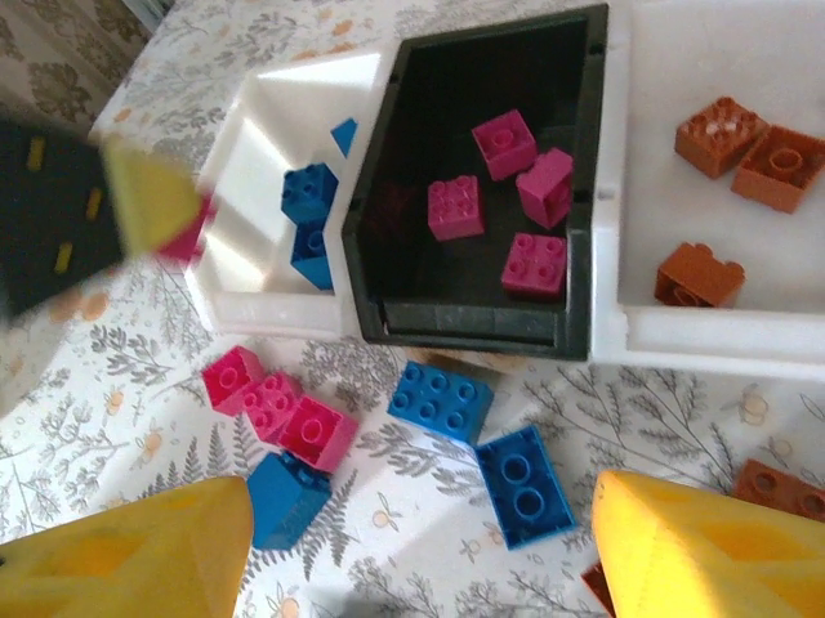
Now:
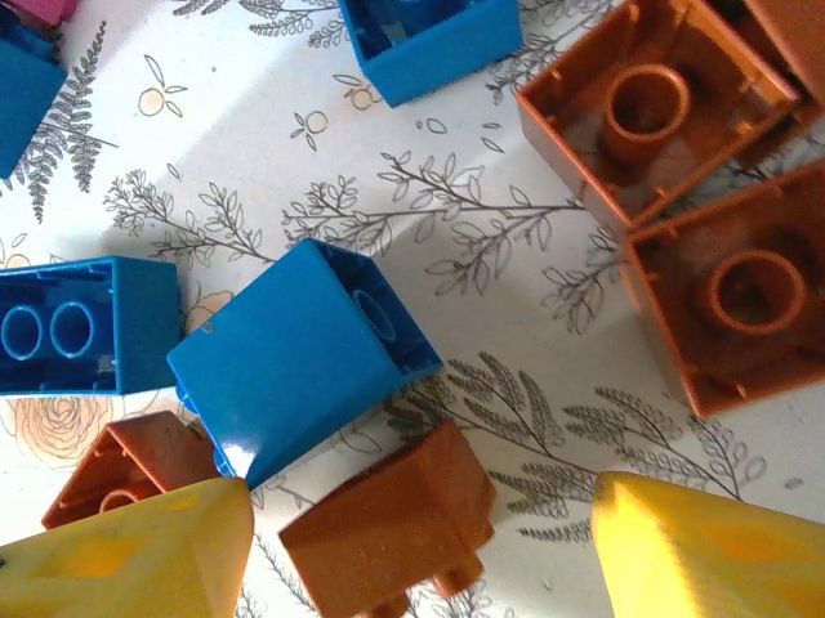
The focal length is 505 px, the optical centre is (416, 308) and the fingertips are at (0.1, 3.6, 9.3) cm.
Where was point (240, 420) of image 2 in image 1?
out of view
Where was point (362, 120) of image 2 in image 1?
[498, 549]
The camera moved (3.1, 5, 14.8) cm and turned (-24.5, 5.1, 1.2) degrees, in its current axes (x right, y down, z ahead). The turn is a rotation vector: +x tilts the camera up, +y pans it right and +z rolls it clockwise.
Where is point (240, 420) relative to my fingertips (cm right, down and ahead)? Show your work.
Match in image 1: out of view, so can't triangulate
Depth: about 9.2 cm
Right of the camera = (x - centre x) * depth / focal length = (240 - 416) * 9.2 / 505 = -3.2 cm
Down from the camera = (y - centre y) * depth / focal length = (420 - 308) * 9.2 / 505 = 2.0 cm
From the fingertips = (right, down, depth) - fingertips = (-3.2, 2.0, 9.2) - (0.1, 3.6, 9.3) = (-3.3, -1.6, -0.1) cm
If I closed now, would that point be between the fingertips? maybe
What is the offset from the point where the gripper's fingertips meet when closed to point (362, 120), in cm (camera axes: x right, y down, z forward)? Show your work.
Match in image 1: (498, 549)
Lens distortion: small
With the camera's turn undone = (498, 549) rotated by (24.5, -5.1, -1.2) degrees = (448, 315)
Shift in y = 315 - 120 = 195 px
Pixels from centre = 315 - 308 = 7 px
Depth = (focal length * move down - pixels from centre * move ahead) / shift = (505 * 5 - 7 * 14.8) / 195 = (2525 - 103.6) / 195 = 2421.4 / 195 = 12.4 cm
Right of the camera = (x - centre x) * depth / focal length = (362 - 416) * 12.4 / 505 = -1.3 cm
Down from the camera = (y - centre y) * depth / focal length = (120 - 308) * 12.4 / 505 = -4.6 cm
From the fingertips = (right, down, depth) - fingertips = (-1.3, -4.6, 12.4) - (0.1, 3.6, 9.3) = (-1.4, -8.2, 3.1) cm
If I closed now, would that point be between the fingertips? no
